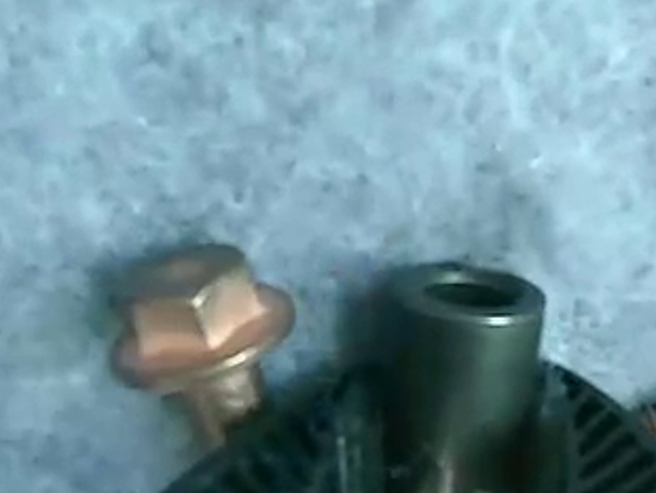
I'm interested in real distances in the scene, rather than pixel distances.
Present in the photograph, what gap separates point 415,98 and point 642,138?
1.08 inches

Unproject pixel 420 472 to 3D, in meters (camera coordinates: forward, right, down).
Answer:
(0.108, 0.010, 0.026)

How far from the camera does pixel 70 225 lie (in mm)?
116

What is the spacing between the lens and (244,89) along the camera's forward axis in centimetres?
11.0

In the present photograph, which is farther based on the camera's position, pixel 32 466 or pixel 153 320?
pixel 32 466

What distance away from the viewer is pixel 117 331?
120 millimetres

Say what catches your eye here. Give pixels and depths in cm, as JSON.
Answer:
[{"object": "held sleeve", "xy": [462, 343], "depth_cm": 10.1}, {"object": "copper bolt", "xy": [199, 320], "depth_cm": 10.4}]

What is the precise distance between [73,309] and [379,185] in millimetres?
40

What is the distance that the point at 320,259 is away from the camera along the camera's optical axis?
11.6 centimetres

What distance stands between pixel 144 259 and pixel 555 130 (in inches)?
2.01

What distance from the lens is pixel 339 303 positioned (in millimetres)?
118

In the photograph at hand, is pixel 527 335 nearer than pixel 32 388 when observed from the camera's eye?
Yes

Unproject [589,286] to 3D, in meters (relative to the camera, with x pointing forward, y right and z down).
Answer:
(0.115, 0.032, 0.005)

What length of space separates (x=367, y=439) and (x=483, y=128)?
3.9 cm

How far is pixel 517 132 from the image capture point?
11.0 cm

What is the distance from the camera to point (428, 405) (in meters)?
0.105

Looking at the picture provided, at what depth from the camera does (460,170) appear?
0.112m

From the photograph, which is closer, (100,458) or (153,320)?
(153,320)
